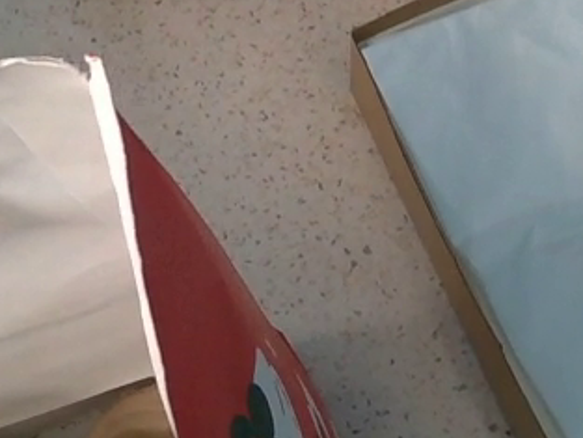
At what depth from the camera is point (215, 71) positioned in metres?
0.375

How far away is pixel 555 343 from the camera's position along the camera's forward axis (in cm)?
28.7

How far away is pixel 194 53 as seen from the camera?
37.8cm

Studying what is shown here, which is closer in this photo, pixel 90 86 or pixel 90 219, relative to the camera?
pixel 90 86

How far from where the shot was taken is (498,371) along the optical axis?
0.300m

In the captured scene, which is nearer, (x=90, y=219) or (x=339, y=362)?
(x=90, y=219)

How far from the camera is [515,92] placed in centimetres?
31.4

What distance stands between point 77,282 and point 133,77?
0.721 feet

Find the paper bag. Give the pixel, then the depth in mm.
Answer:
(216,308), 108 mm

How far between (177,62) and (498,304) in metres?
0.199

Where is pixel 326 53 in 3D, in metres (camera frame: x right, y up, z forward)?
(0.017, 0.083, 0.373)

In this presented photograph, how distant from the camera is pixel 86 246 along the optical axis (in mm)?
165

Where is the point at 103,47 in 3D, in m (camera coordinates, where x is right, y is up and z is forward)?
(-0.101, 0.092, 0.383)

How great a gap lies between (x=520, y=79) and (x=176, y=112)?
0.162 metres

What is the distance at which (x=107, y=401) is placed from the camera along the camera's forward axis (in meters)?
0.313

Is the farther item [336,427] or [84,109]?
[336,427]

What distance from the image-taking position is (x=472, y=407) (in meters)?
0.327

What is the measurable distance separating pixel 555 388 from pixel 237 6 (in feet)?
0.775
